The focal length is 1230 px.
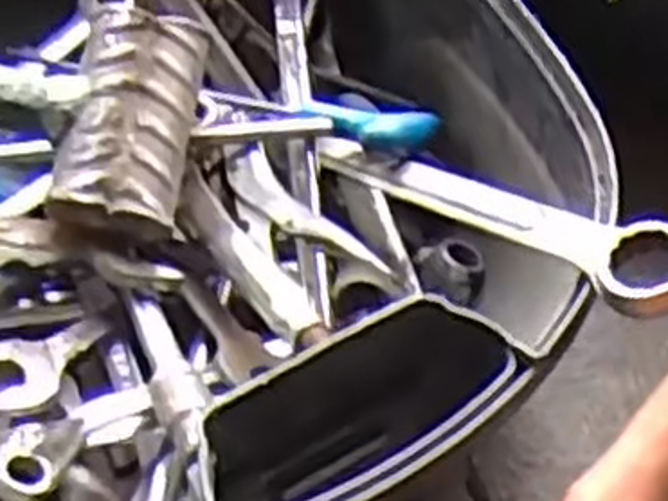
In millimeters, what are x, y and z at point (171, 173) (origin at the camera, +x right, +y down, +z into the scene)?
(-64, -31, 512)

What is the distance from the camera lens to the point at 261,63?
63.0cm

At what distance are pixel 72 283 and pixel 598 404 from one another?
23.8 cm

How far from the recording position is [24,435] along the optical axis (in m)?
0.489

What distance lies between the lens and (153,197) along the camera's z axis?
50.5 centimetres

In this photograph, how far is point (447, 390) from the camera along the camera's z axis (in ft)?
1.466

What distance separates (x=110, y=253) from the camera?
0.519 m

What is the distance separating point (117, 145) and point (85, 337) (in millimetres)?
78

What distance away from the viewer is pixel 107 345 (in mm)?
521

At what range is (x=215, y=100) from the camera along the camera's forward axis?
0.563 meters

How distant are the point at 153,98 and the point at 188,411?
0.451ft

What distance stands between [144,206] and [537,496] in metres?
0.207

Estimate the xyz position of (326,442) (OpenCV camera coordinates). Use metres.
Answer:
(-0.002, 0.067, 0.437)

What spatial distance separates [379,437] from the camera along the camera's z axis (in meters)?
0.445

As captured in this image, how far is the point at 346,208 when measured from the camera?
23.83 inches

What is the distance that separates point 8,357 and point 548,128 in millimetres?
238

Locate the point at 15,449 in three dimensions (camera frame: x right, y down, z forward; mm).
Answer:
(-118, 75, 488)
